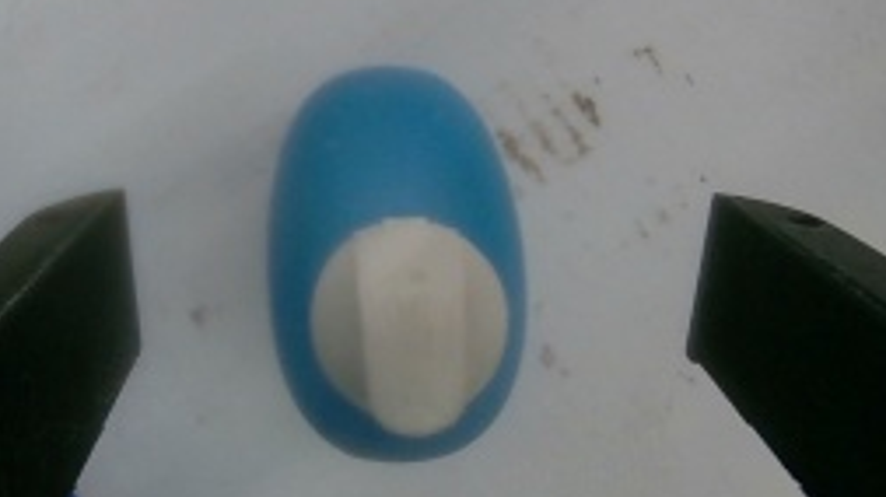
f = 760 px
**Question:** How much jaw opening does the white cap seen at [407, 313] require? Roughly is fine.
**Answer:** 3 cm

